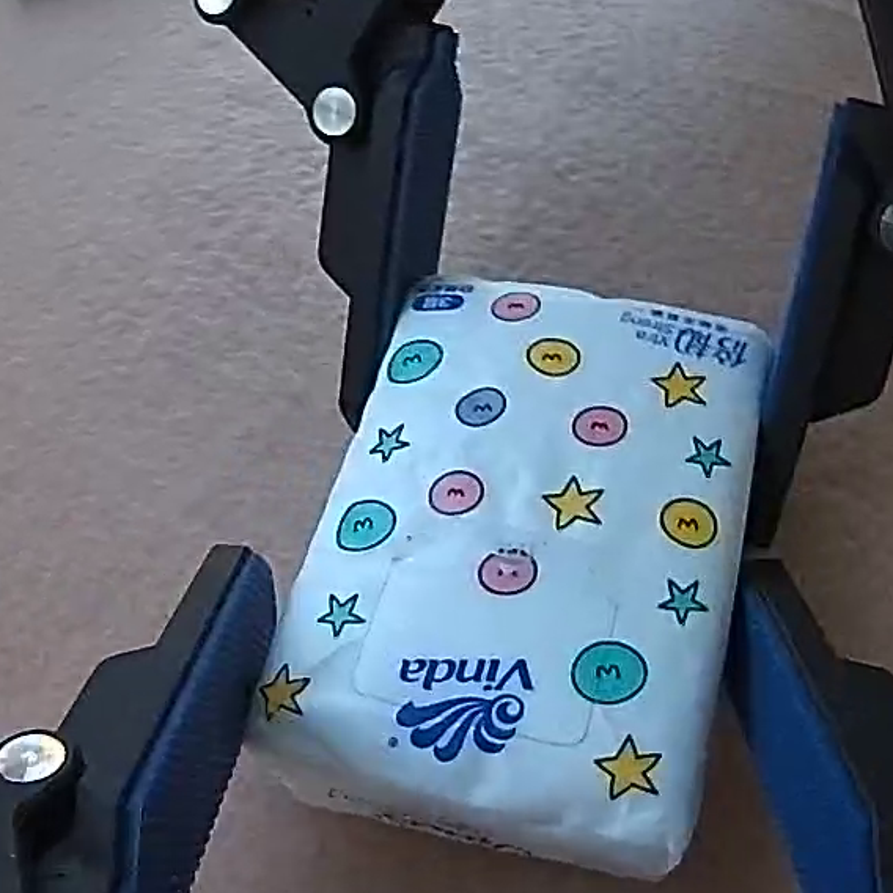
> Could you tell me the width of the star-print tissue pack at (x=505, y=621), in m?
0.048
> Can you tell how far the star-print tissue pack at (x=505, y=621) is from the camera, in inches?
4.0
